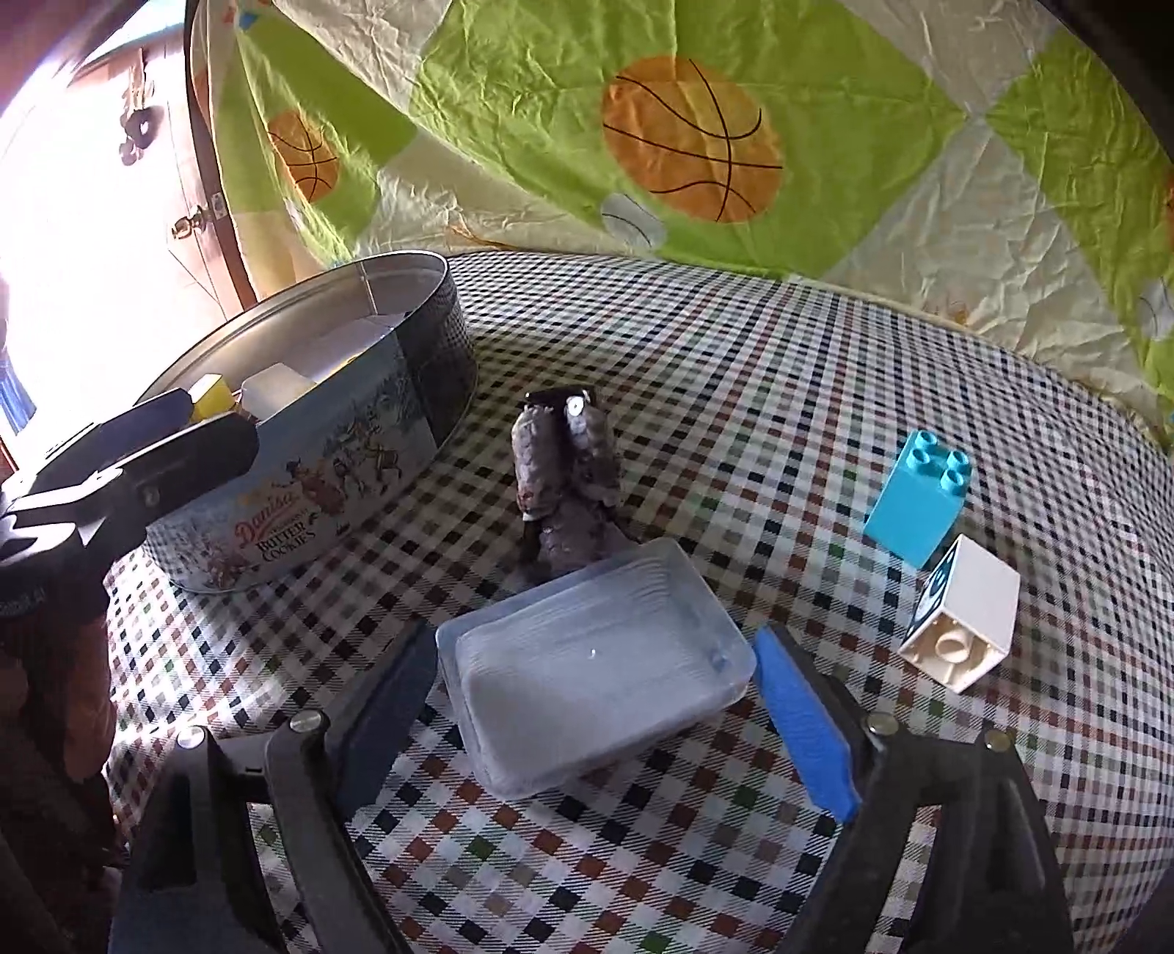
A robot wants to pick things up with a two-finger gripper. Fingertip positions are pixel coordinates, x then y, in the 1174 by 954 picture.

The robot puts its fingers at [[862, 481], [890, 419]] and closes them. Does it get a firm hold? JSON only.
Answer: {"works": false, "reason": "finger_hits_object"}

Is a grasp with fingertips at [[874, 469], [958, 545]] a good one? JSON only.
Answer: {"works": true}

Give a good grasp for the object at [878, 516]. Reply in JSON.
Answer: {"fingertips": [[829, 504], [969, 509]]}

